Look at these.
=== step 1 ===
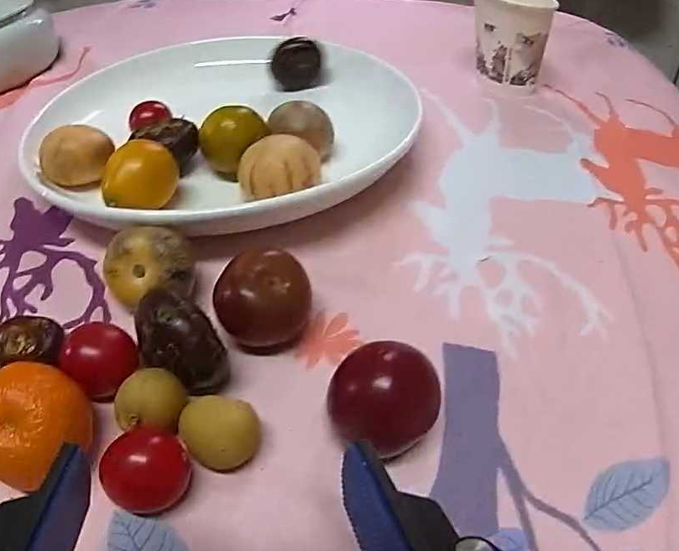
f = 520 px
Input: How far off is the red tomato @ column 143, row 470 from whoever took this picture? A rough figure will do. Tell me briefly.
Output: Somewhere near 145 millimetres.
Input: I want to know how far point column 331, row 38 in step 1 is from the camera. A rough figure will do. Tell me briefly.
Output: 453 millimetres from the camera.
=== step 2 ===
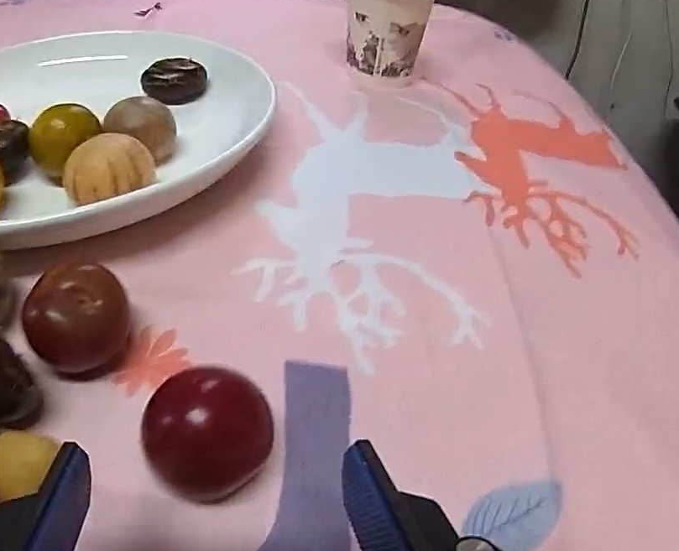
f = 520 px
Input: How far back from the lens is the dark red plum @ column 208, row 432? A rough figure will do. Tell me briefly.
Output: Around 130 millimetres.
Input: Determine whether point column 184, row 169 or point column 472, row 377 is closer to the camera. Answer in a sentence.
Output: That's point column 472, row 377.
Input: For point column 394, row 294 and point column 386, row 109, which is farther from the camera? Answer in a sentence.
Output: I think point column 386, row 109.
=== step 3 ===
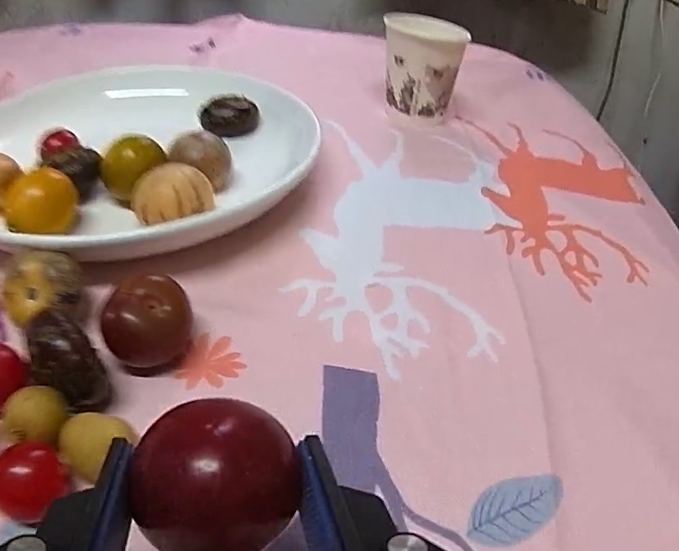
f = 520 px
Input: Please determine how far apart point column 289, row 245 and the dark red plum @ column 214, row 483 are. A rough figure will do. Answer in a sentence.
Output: They're about 199 millimetres apart.
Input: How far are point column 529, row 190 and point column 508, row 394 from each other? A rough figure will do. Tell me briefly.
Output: 181 millimetres or so.
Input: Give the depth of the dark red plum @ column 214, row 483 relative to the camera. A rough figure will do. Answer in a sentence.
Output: The depth is 91 millimetres.
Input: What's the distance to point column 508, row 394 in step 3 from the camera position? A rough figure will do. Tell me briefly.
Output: Somewhere near 219 millimetres.
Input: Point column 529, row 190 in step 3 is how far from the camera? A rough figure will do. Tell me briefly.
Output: About 348 millimetres from the camera.
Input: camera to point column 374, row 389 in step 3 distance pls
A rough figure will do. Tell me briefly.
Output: Looks like 214 millimetres.
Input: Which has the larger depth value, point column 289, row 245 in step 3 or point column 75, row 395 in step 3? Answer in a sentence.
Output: Point column 289, row 245 in step 3 is more distant.
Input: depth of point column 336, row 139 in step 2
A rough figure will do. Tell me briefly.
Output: Depth: 309 millimetres.
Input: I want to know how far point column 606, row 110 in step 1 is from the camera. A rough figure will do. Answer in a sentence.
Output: I'd say 379 millimetres.
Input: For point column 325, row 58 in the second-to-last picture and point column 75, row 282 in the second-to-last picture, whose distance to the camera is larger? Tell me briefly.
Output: Farther: point column 325, row 58 in the second-to-last picture
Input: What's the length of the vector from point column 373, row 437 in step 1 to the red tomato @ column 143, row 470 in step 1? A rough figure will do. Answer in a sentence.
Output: It's about 75 millimetres.
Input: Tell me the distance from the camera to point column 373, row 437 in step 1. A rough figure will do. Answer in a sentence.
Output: Point column 373, row 437 in step 1 sits about 163 millimetres away.
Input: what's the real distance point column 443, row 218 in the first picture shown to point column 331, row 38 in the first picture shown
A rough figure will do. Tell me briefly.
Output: approx 268 millimetres
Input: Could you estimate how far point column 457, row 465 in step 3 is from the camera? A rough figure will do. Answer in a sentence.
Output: The camera is 191 millimetres from point column 457, row 465 in step 3.
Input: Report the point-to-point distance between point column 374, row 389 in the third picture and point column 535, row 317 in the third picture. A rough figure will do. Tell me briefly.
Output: Roughly 101 millimetres in a straight line.
